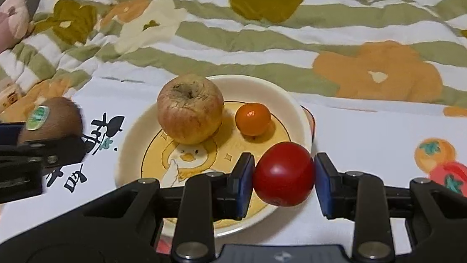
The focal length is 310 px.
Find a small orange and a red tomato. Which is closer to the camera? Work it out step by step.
Small orange: at (253, 119), depth ≈ 30.4 cm
Red tomato: at (285, 179), depth ≈ 12.4 cm
Comparison: 12.4 < 30.4
Closer: red tomato
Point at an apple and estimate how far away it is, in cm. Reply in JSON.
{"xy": [190, 107], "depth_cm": 28.2}
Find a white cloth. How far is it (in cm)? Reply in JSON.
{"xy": [422, 147], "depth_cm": 29.1}
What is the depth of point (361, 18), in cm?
75.6
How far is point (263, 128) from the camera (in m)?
0.307
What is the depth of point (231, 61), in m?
0.757
